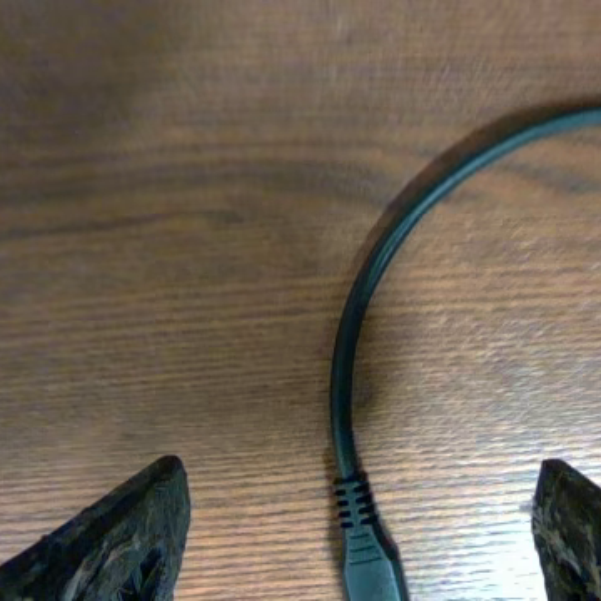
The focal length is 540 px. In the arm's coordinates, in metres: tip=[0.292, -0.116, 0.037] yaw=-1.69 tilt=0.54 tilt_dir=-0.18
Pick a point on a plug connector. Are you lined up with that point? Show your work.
Plug connector: pixel (366, 565)
Going straight down, the gripper lands at: (358, 453)
Gap right in the picture ≈ 0.002 m
Gap up in the picture ≈ -0.027 m
Picture right, in the arm's axes = (cos(yaw), sin(yaw)) = (cos(-1.69), sin(-1.69)) = (-0.119, -0.993)
Picture up, in the arm's axes = (-sin(yaw), cos(yaw)) = (0.993, -0.119)
Move = gap right × picture right + gap up × picture up = 0.002 × (-0.119, -0.993) + (-0.027) × (0.993, -0.119) = (-0.027, 0.001) m
Goal = tip + move = (0.292, -0.116) + (-0.027, 0.001) = (0.265, -0.115) m
Distance to move = √((-0.027)² + 0.001²) = 0.027 m
Lined up (within 0.02 m)? 0.027 ≥ 0.02, so no
